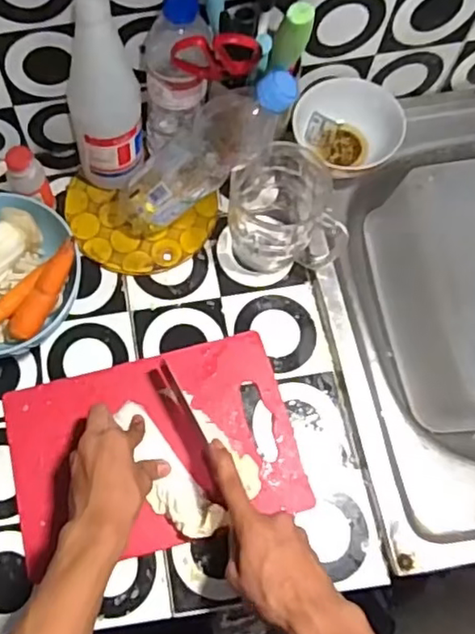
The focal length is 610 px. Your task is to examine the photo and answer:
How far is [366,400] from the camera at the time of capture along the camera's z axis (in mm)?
624

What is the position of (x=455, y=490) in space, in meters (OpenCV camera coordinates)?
(0.195, 0.158, 0.605)

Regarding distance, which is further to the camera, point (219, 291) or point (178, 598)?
point (219, 291)

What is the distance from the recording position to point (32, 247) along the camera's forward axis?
61.3cm

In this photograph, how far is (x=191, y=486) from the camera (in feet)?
1.907

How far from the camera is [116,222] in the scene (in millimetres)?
668

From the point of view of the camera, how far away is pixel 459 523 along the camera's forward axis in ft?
1.952

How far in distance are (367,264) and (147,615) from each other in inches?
18.38

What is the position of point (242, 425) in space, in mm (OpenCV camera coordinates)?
(1, 106, 615)

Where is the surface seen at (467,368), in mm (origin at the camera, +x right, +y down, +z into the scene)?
(213, 47, 622)

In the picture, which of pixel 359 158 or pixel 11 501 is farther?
pixel 359 158

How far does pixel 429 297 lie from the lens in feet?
2.148

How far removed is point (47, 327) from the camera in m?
0.577

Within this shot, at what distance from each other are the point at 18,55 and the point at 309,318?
15.48 inches

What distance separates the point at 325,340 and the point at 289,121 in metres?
0.232

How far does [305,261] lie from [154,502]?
0.958 ft

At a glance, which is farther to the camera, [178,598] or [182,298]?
[182,298]

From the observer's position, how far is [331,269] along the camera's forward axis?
0.663 meters

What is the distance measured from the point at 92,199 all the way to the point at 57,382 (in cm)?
21.3

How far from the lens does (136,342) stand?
635 millimetres

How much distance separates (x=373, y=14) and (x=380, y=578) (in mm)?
531
